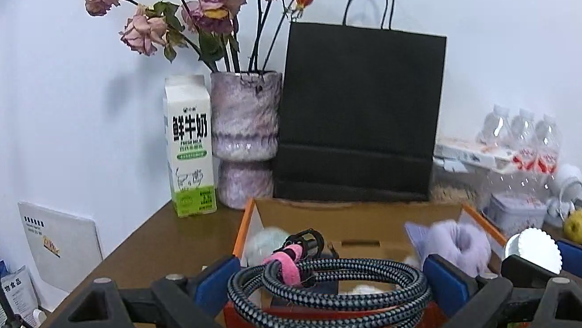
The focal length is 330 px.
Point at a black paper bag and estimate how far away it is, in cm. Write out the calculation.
Position in the image: (360, 92)
Edges: (283, 85), (439, 102)
Span in pixels = sqrt((439 - 283)^2 + (102 - 85)^2) = 157 px
Actual span: about 24.8 cm
Depth = focal length * actual span / span in pixels = 330 * 24.8 / 157 = 52.1 cm
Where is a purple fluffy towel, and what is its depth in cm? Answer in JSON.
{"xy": [464, 245], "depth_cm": 30.0}
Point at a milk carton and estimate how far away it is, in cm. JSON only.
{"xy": [187, 102], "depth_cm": 48.2}
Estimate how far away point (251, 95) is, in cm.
51.0
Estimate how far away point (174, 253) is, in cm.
43.0
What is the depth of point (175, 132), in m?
0.485
